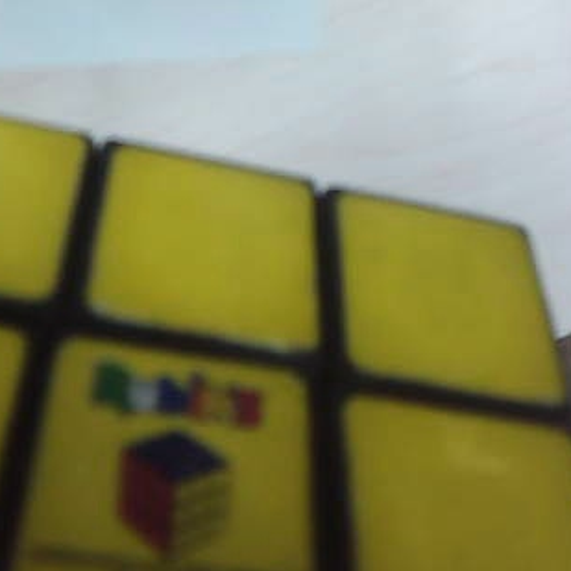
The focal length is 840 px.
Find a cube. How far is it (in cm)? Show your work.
Location: (204, 254)
Opposite edges: (96, 229), (316, 269)
Size in the image = √((316 - 96)² + (269 - 229)²) = 224 px
True size ≈ 1.7 cm
Depth = focal length × true size / size in the image = 840 × 1.7 / 224 = 6.4 cm
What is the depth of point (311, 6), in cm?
18.5
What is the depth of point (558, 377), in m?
0.06
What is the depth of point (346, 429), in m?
0.06
